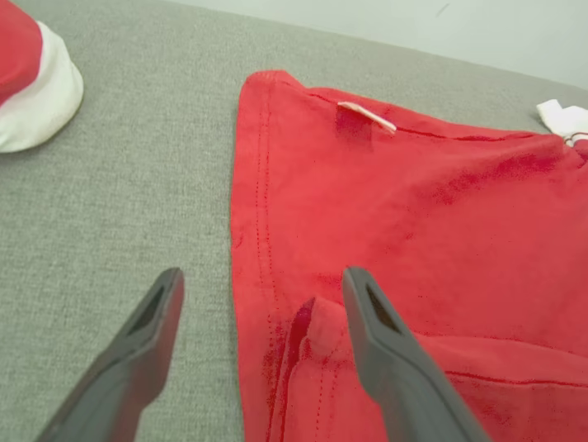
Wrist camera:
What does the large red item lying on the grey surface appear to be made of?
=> It appears to be made of woven fabric.
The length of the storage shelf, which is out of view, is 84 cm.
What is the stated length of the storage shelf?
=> It is 84 cm.
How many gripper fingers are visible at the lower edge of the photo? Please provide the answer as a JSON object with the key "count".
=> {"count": 2}
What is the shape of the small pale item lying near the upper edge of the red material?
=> It is thin, narrow and elongated, like a short strip.
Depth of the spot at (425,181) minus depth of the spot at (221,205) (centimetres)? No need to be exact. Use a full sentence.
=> How much farther the spot at (425,181) is than the spot at (221,205) from the camera: 3 centimetres.
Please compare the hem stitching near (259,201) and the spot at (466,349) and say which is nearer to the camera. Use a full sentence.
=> Comparing the hem stitching near (259,201) with the spot at (466,349), the nearer to the camera is the spot at (466,349).
